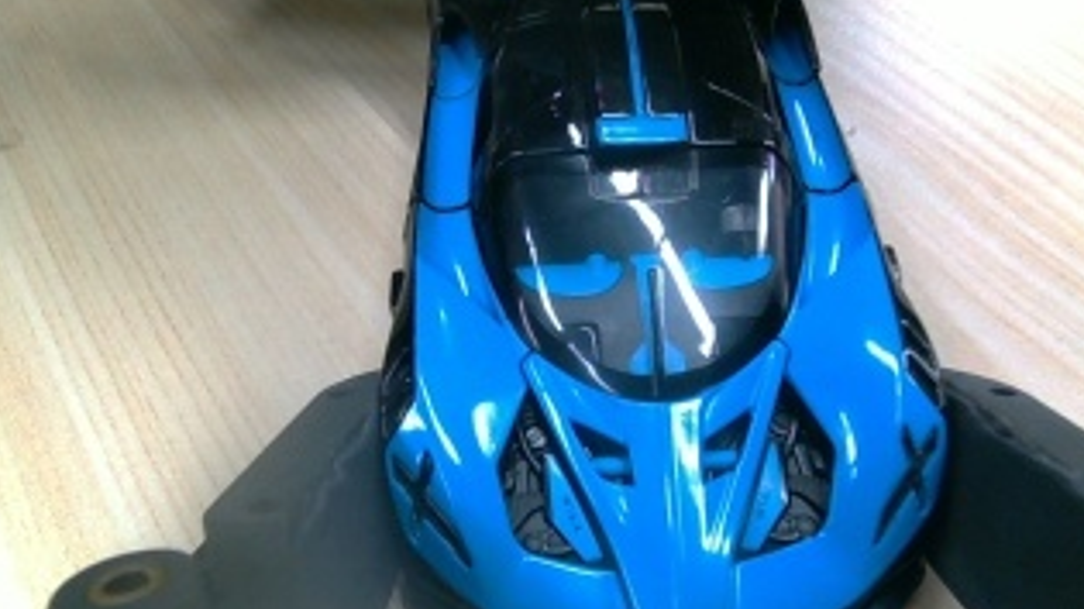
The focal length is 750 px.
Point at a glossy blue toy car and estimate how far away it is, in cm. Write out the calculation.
Pixel: (662, 421)
Edges: (394, 337), (923, 337)
Span in pixels = 923 - 394 = 529 px
Real span ≈ 5.8 cm
Distance from the camera = focal length · real span / span in pixels = 750 · 5.8 / 529 = 8.2 cm
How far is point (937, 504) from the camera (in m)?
0.079
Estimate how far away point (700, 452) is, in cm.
7.6
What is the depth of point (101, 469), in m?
0.110
